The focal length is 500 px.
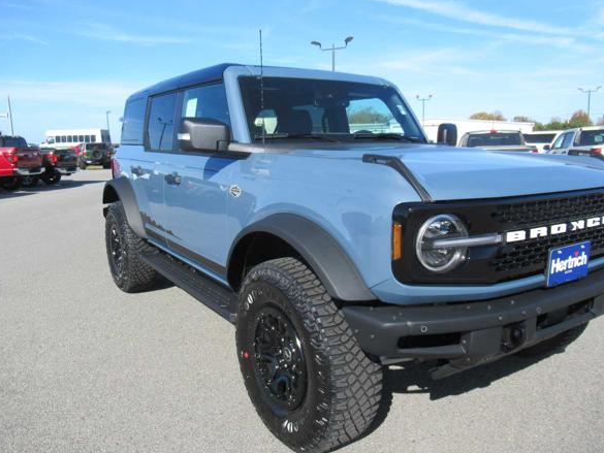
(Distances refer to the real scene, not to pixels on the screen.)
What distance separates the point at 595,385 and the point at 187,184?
2.93 m

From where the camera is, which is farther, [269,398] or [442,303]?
[269,398]

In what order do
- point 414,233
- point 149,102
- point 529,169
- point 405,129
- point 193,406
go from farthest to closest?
point 149,102 > point 405,129 > point 193,406 > point 529,169 > point 414,233

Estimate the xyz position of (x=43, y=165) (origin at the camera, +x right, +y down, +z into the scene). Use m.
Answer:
(-9.28, -2.19, 18.14)

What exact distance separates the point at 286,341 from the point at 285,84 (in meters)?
1.82

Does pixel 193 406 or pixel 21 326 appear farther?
pixel 21 326

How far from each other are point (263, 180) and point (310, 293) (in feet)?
2.50

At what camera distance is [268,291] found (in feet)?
8.14

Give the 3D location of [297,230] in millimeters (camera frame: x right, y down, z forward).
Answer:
(-19, 19, 2352)

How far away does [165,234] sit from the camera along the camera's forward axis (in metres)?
4.16

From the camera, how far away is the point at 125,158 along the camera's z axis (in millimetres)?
5183

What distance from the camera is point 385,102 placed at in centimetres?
398

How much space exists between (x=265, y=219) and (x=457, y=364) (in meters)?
1.14

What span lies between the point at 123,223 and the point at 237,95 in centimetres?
228

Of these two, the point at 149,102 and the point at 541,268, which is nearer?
the point at 541,268

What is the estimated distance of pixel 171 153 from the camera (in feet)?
13.1

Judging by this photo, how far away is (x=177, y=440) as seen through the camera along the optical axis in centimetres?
259

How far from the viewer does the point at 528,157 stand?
2.78 meters

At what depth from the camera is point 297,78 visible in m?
3.54

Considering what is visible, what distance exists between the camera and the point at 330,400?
2.21 m

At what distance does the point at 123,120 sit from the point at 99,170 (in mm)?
28758

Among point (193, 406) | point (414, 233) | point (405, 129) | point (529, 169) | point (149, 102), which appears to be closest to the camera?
point (414, 233)

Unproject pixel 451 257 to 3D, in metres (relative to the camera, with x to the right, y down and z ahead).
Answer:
(0.61, 0.13, 2.06)
